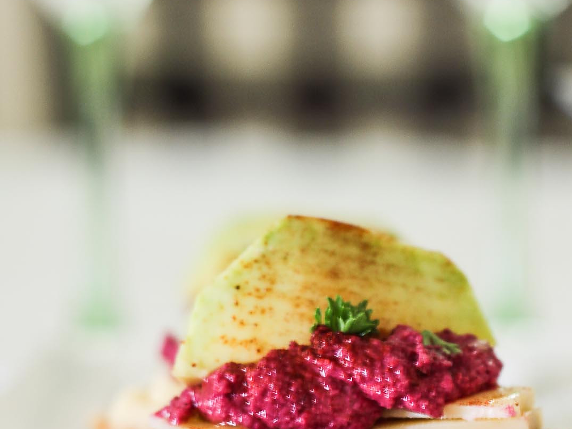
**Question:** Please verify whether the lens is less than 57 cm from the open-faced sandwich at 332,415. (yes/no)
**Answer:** yes

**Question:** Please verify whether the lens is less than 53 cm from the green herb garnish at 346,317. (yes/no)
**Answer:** yes

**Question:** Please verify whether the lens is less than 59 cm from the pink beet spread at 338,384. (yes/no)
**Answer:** yes

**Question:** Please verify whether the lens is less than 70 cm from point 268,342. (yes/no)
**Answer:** yes

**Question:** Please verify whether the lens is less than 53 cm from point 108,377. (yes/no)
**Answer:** yes

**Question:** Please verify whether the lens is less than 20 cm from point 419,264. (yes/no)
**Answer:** no

